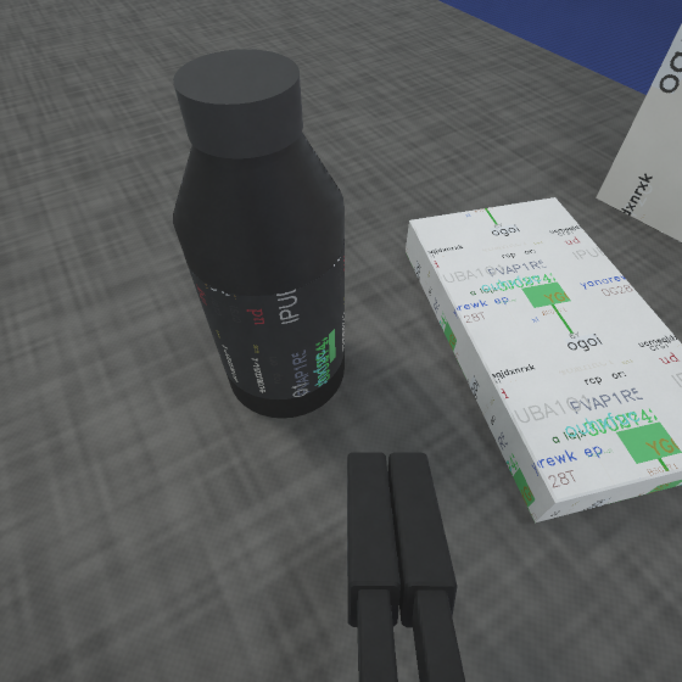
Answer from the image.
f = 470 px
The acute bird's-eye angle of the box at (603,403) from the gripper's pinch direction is 76 degrees.
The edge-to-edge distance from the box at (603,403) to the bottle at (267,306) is 0.049 metres.
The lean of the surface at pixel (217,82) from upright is 90 degrees.
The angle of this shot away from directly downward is 38 degrees.
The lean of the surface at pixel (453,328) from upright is 0 degrees.
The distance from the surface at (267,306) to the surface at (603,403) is 0.126 metres.
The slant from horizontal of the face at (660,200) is 90 degrees.
